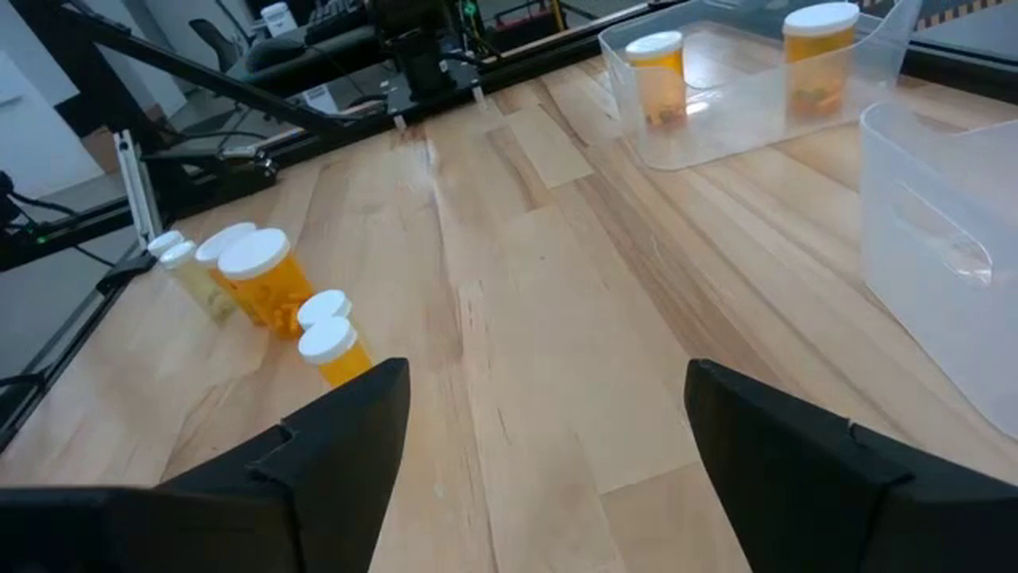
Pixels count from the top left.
Looking through the camera, the round white cap at x=260, y=249 is about 33.0 cm away.
The depth of the small bottle at x=178, y=261 is 38.8 cm.
The estimated width of the round white cap at x=260, y=249 is 4.3 cm.
